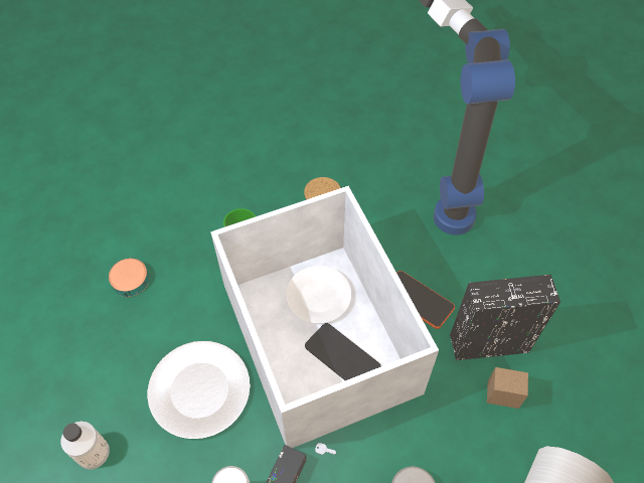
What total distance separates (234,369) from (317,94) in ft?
2.712

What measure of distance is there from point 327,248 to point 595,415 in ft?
2.162

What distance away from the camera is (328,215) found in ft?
4.767

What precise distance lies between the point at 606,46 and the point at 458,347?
109.6 cm

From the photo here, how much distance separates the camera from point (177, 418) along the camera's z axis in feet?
4.461

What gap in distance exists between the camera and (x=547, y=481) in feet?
2.412

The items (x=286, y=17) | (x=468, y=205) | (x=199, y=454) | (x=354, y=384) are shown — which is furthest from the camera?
(x=286, y=17)

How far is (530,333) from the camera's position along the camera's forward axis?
4.456ft

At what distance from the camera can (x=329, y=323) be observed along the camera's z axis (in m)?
1.480

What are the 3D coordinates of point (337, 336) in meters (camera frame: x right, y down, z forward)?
(0.033, 0.204, 1.454)

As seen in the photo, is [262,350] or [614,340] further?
[614,340]

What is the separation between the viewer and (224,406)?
1.376 m

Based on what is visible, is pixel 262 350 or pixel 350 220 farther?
pixel 350 220

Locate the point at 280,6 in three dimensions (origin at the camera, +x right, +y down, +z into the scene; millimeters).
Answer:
(-127, -716, 2066)

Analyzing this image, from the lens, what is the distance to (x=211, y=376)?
141.2 cm

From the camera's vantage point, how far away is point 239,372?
1.408 m

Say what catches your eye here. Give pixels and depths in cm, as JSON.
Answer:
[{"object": "phone", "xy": [427, 301], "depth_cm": 150.3}, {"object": "can", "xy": [129, 277], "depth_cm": 150.8}, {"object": "plate", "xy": [318, 294], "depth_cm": 151.5}]

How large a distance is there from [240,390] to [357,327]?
285 mm
